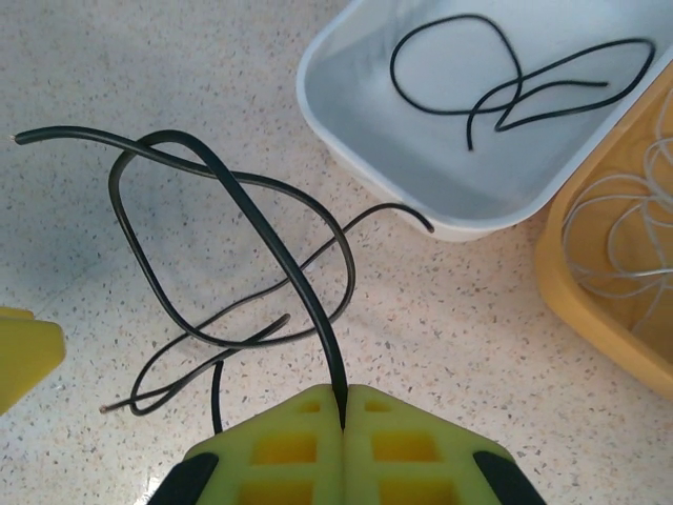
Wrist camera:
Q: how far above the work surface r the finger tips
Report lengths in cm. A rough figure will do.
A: 17
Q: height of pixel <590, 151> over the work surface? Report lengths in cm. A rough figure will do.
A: 7
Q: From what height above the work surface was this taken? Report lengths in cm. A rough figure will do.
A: 27
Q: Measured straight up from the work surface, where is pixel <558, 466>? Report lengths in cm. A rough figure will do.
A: 0
